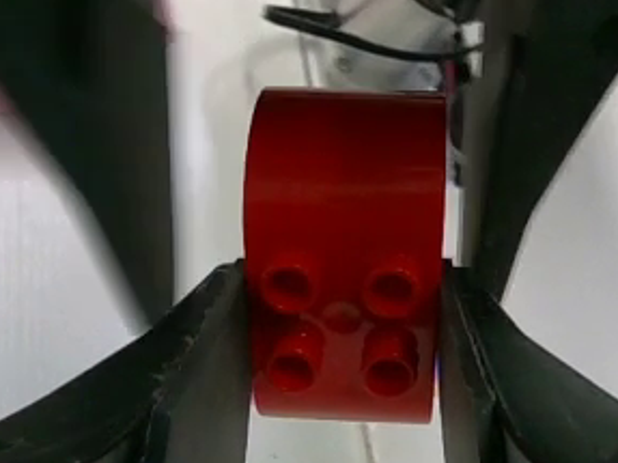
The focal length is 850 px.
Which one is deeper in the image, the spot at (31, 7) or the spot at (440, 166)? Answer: spot at (440, 166)
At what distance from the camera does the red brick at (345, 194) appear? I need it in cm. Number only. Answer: 13.3
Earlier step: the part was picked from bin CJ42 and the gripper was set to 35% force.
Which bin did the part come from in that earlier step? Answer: CJ42
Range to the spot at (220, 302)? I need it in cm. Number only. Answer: 12.5
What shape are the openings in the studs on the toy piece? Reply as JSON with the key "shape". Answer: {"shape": "round"}
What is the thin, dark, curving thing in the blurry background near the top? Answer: A cable
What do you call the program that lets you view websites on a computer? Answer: A web browser
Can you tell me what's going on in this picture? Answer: A red toy block with a curved top and hollow round studs is held between dark gripper fingers, with a blurry pale surface and a dark cable behind it.
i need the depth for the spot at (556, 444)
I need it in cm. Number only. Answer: 7.2
